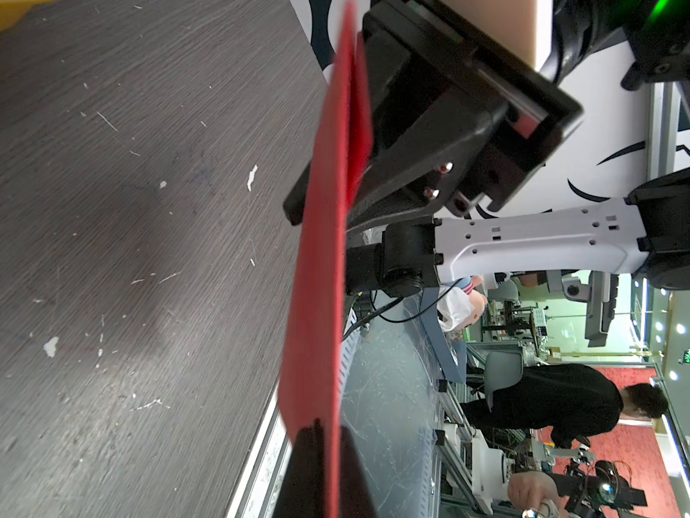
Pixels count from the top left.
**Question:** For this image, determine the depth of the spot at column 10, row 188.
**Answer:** approximately 0.183m

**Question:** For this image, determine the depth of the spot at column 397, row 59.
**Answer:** approximately 0.141m

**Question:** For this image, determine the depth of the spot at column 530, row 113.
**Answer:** approximately 0.138m

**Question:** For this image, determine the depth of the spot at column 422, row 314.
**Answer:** approximately 0.799m

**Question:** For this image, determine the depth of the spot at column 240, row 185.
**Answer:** approximately 0.357m

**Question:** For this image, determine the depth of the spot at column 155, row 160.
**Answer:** approximately 0.271m

